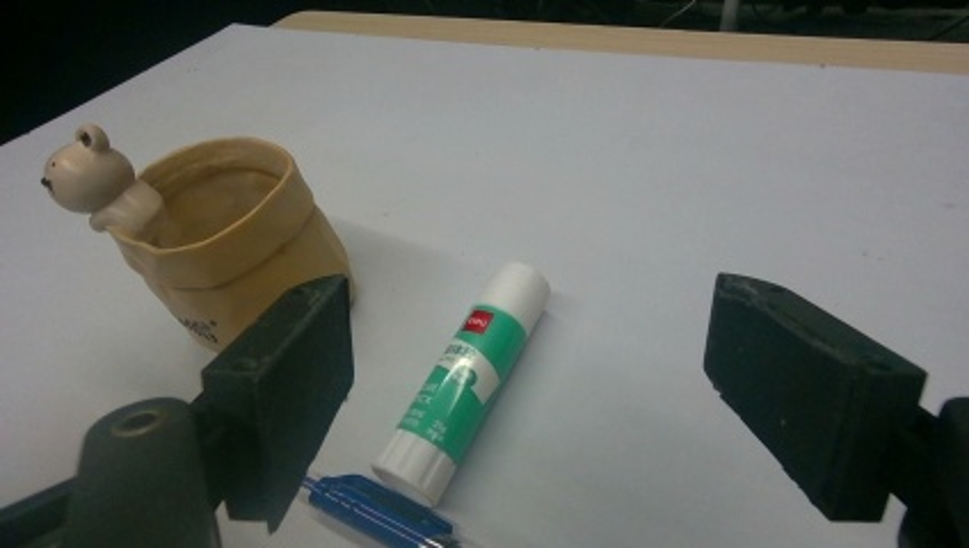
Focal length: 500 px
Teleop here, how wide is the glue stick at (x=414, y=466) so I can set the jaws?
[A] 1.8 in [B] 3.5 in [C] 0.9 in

[C]

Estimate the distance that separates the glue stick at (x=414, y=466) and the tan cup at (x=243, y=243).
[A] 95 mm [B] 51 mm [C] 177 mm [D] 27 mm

[A]

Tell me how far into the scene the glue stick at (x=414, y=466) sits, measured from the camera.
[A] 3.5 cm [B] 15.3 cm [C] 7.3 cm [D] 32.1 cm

[B]

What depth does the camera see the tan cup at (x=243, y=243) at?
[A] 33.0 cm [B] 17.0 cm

[B]

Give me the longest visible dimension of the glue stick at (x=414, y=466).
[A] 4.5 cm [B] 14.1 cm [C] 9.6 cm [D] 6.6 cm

[C]

